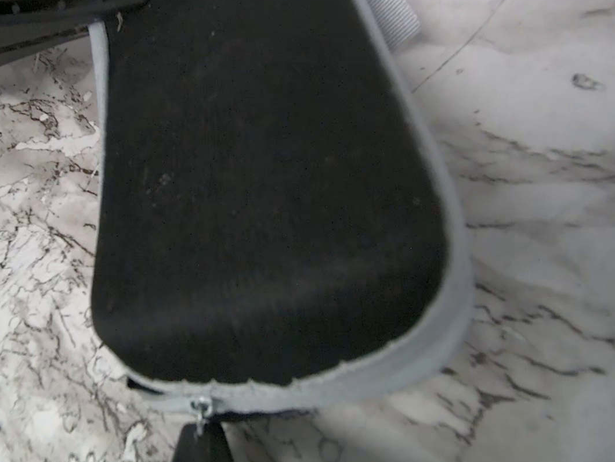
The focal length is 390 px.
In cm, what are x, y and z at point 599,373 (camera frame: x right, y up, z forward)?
(6.4, -3.1, 11.2)

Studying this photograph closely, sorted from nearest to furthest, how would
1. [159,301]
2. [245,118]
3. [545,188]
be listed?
1. [159,301]
2. [245,118]
3. [545,188]

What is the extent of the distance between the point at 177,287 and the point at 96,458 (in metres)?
0.062

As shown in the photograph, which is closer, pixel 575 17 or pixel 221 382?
pixel 221 382

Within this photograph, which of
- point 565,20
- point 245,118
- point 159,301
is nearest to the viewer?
point 159,301

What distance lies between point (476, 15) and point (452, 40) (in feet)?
0.043

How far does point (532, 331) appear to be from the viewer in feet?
0.382

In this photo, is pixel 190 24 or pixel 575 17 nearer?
pixel 190 24

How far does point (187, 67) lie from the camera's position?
0.118m

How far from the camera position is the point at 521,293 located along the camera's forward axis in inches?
4.74

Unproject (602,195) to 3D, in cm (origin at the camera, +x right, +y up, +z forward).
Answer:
(7.6, 0.9, 13.1)

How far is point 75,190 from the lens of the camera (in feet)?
0.470

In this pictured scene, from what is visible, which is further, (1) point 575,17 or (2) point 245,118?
(1) point 575,17

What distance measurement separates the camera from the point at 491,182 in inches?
5.27

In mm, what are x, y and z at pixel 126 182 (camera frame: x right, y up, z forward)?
(-52, 13, 102)

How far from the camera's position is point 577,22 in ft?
0.511

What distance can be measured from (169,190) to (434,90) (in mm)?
98

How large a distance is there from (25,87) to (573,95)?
227 mm

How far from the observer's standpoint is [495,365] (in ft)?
0.372

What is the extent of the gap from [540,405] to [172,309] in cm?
8.9

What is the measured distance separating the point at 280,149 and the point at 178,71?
0.154 feet

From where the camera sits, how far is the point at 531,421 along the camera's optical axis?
108mm

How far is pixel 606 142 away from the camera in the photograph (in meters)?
0.137
